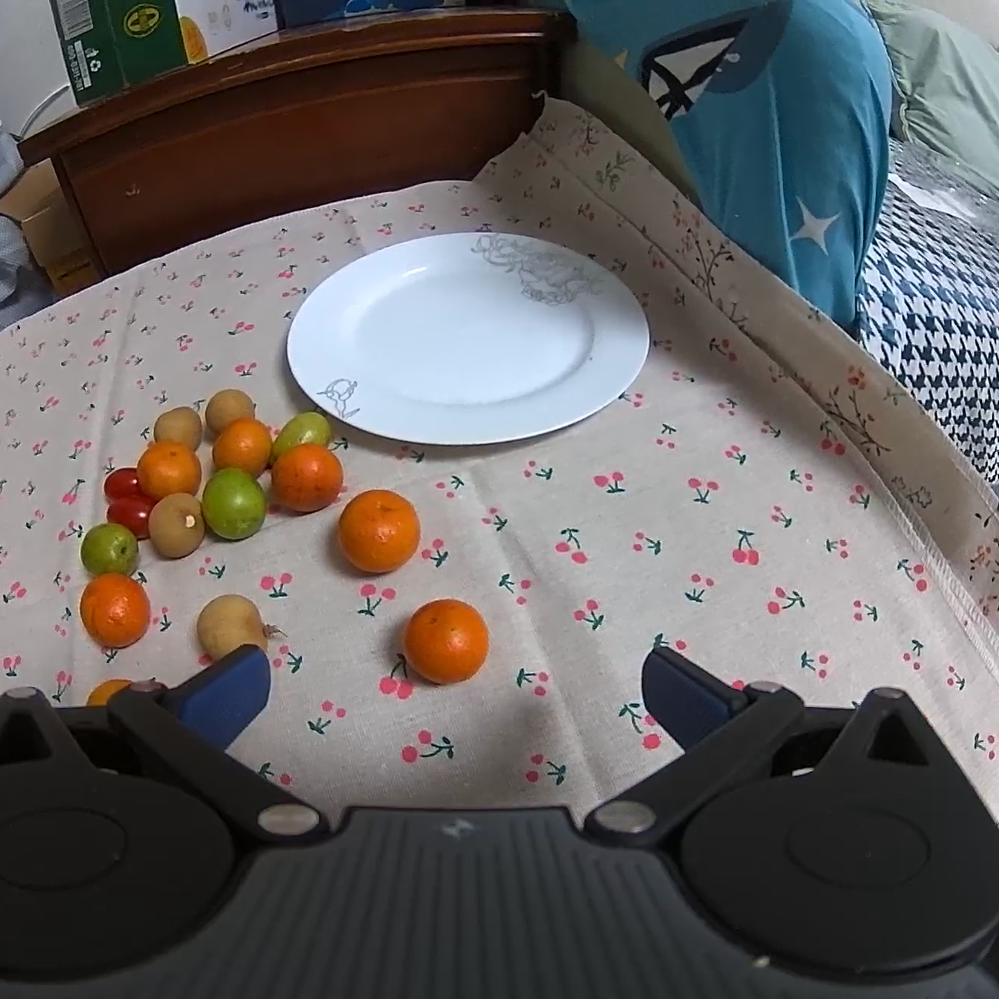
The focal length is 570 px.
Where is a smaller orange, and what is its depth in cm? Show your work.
Location: (307, 476)
Opposite edges: (271, 477), (343, 477)
Apparent size = 343 - 271 = 72 px
True size ≈ 3.2 cm
Depth = focal length · true size / apparent size = 570 · 3.2 / 72 = 25.3 cm
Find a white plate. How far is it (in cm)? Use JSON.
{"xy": [456, 338], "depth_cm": 31.6}
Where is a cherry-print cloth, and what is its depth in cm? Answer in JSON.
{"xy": [764, 511], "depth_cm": 23.5}
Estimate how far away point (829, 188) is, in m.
0.19
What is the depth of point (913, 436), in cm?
20.0
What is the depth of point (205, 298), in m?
0.37
